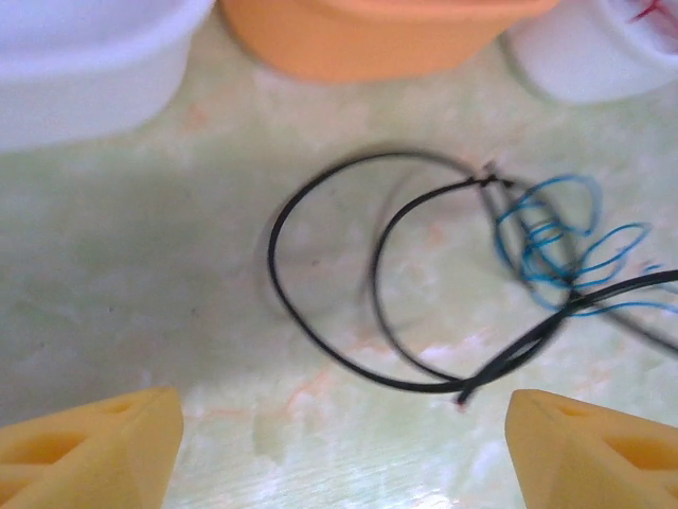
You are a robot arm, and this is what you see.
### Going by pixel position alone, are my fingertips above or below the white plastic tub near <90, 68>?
In the image, the fingertips are below the white plastic tub near <90, 68>.

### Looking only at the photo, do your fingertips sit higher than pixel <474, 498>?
Yes.

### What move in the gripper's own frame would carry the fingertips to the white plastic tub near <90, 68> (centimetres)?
It's 6.3 centimetres to the left, 6.3 centimetres up and 4.0 centimetres forward.

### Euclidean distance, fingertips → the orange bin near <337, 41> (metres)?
Distance is 0.126 metres.

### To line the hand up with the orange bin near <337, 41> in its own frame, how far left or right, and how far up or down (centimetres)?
To center the orange bin near <337, 41> on the tool axis, the gripper moves 0.4 centimetres to the left and 6.6 centimetres up.

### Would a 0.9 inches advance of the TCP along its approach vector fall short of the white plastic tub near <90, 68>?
yes

